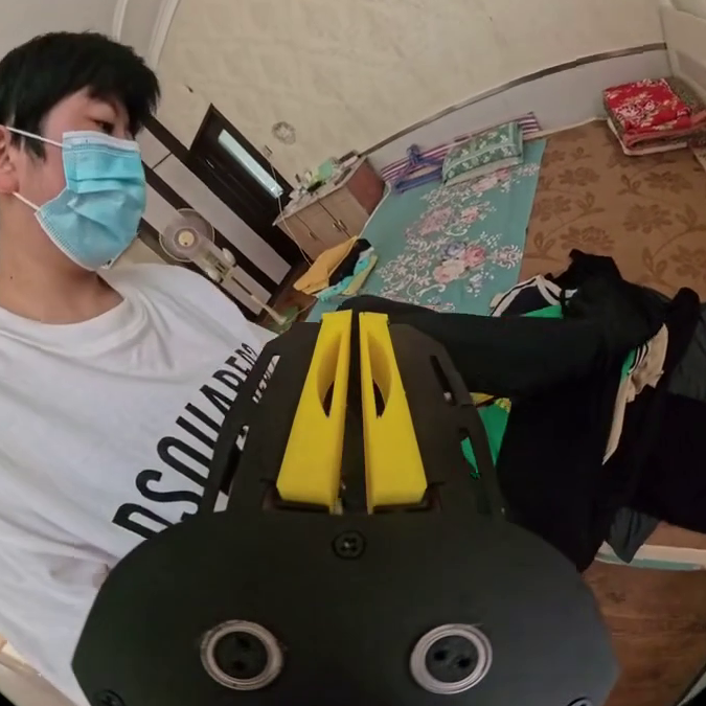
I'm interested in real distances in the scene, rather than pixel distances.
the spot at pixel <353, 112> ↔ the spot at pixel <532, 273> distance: 179 cm
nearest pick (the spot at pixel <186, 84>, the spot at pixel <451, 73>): the spot at pixel <451, 73>
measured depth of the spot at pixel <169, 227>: 207 cm
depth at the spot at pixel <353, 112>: 168 cm
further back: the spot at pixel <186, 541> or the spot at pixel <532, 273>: the spot at pixel <532, 273>
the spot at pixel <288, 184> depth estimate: 270 cm
